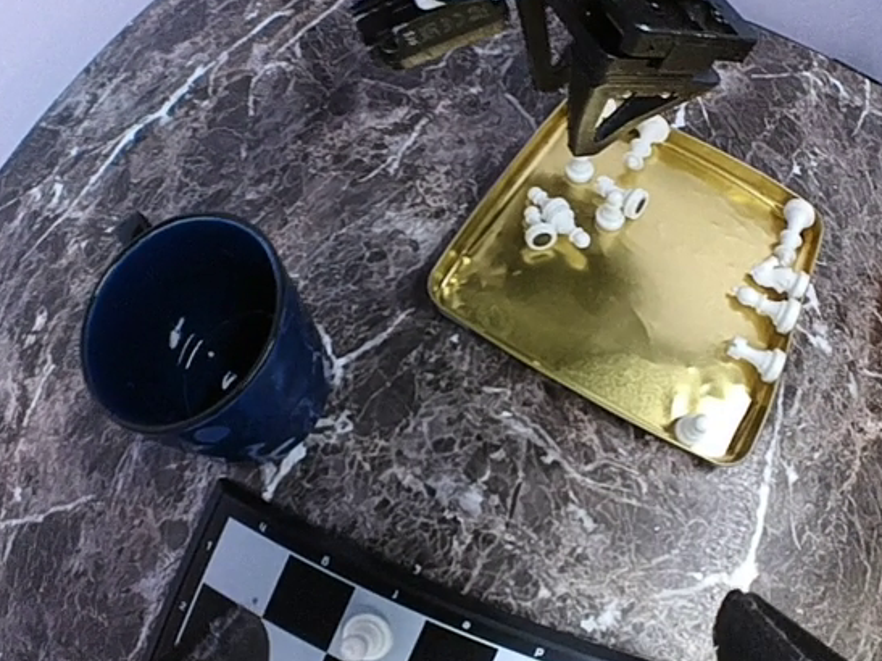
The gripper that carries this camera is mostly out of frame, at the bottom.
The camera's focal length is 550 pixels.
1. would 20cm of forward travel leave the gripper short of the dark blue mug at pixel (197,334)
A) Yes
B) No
B)
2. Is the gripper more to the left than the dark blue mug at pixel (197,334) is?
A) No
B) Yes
A)
